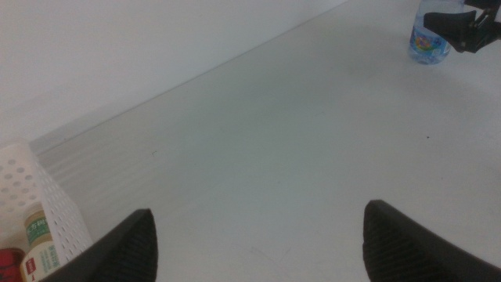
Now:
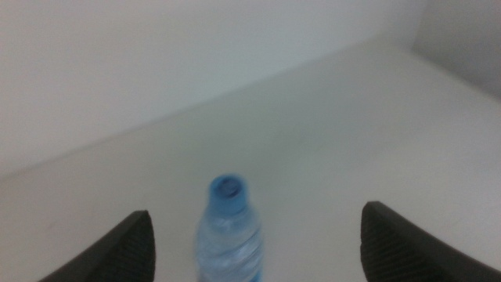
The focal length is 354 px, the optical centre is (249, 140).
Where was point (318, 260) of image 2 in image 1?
[370, 168]
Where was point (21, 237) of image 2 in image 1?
[131, 164]
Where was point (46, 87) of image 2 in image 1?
[131, 42]
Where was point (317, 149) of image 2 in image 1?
[367, 75]
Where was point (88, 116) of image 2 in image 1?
[164, 64]
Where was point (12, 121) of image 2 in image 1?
[107, 73]
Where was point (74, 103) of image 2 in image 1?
[153, 54]
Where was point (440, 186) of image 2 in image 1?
[485, 100]
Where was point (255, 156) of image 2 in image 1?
[310, 87]
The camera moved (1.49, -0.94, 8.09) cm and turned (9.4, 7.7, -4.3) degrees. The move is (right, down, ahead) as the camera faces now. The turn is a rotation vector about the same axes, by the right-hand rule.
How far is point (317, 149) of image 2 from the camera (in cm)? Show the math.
Match in image 1: (367, 75)
Lens distortion: small
Without the rotation = (367, 75) rotated by (-9.4, -7.7, 4.3) degrees = (317, 142)
Shift in y = 142 - 149 = -7 px, too small to triangulate
Depth by eye ≈ 54.5 cm
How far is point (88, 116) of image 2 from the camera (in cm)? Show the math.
Match in image 1: (164, 64)
Lens distortion: small
Without the rotation = (164, 64) rotated by (-9.4, -7.7, 4.3) degrees = (118, 113)
Shift in x = 118 - 88 = 30 px
Pixels from centre = 118 - 249 = -131 px
Depth = (focal length × move right - pixels from centre × move ahead) / shift = (354 × 1.49 - (-131) × 8.09) / 30 = (527.46 - (-1059.79)) / 30 = 1587.25 / 30 = 52.9 cm
